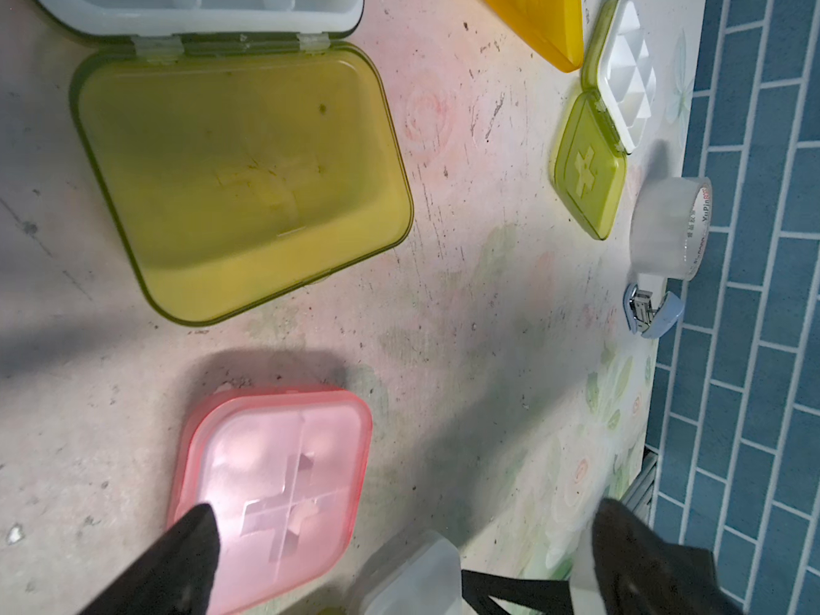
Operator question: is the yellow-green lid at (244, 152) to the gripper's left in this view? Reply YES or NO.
YES

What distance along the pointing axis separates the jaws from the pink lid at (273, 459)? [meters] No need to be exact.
0.04 meters

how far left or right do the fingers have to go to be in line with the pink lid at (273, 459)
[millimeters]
Left 46 millimeters

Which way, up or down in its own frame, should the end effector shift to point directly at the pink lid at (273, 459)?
Down

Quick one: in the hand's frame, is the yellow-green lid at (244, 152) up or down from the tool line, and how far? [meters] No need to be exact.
Up 0.06 meters

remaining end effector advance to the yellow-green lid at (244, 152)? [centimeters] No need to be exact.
7 centimeters

